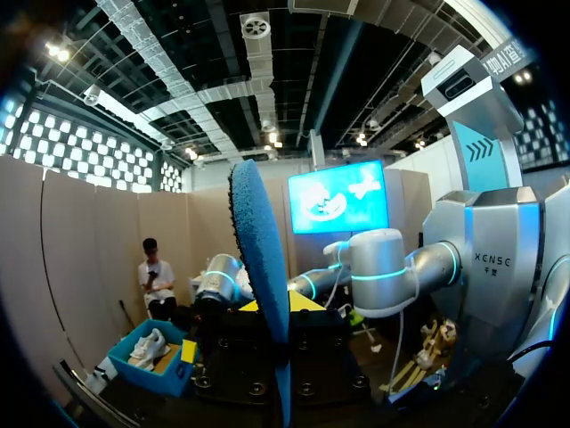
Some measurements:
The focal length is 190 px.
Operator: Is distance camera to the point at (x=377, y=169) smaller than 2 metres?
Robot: Yes
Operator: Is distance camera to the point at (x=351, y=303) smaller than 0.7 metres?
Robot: No
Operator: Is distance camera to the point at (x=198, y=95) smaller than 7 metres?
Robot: Yes
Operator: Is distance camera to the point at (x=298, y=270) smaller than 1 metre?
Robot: No
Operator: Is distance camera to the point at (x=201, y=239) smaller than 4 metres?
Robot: Yes
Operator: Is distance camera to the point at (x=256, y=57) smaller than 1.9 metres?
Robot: No
